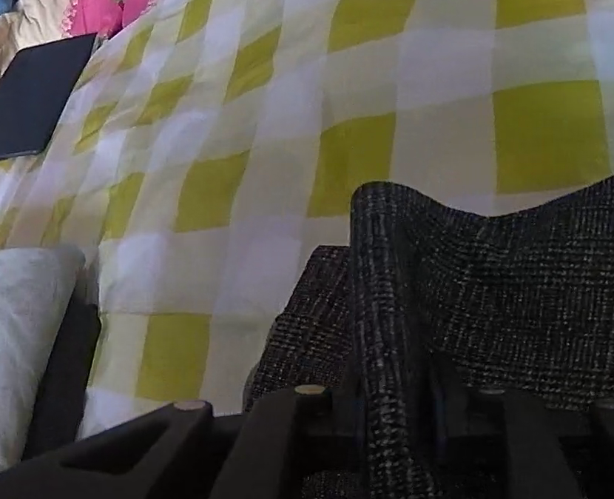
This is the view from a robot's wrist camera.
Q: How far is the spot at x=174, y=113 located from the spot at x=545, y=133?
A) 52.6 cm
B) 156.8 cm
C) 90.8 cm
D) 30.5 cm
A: D
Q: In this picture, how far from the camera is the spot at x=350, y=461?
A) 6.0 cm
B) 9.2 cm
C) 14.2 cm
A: B
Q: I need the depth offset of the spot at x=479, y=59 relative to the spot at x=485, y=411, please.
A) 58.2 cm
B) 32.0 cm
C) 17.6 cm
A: C
